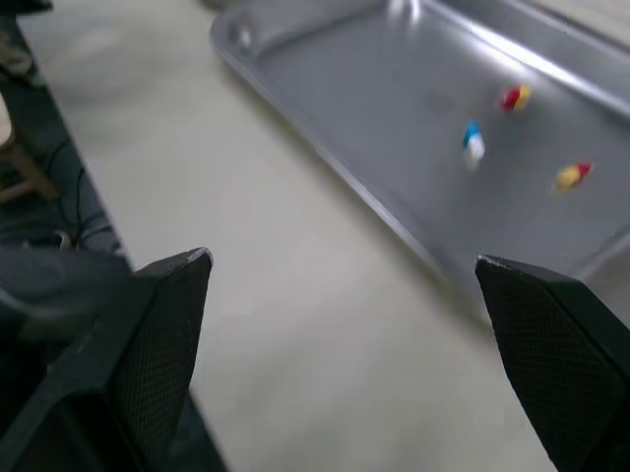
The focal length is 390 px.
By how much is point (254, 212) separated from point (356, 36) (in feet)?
0.575

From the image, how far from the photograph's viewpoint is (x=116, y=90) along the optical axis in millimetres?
272

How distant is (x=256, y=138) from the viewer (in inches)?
9.36

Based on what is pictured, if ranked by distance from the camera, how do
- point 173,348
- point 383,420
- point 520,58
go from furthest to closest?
point 520,58, point 383,420, point 173,348

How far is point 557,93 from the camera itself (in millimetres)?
249

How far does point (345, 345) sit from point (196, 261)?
9.3 centimetres

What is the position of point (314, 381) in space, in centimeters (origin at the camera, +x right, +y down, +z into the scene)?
(-0.1, 5.9, 15.8)

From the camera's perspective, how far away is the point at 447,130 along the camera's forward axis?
0.233m

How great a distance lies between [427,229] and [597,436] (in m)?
0.139

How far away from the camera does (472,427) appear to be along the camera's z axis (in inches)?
5.44

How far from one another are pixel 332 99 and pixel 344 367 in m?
0.171

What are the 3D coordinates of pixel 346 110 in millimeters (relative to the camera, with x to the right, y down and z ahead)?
(19, -82, 246)

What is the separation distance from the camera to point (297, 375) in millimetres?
160

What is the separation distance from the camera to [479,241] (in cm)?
19.0

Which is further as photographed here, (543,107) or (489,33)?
(489,33)

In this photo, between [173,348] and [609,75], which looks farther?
[609,75]

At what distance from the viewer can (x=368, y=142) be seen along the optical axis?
0.230 meters

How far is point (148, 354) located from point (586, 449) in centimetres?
7.4

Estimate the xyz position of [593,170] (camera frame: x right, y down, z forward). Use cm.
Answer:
(15.4, -3.8, 21.1)

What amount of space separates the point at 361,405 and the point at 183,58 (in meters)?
0.273

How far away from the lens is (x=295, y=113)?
0.701 feet

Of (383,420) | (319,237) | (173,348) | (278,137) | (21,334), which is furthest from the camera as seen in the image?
(21,334)

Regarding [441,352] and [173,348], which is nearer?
[173,348]
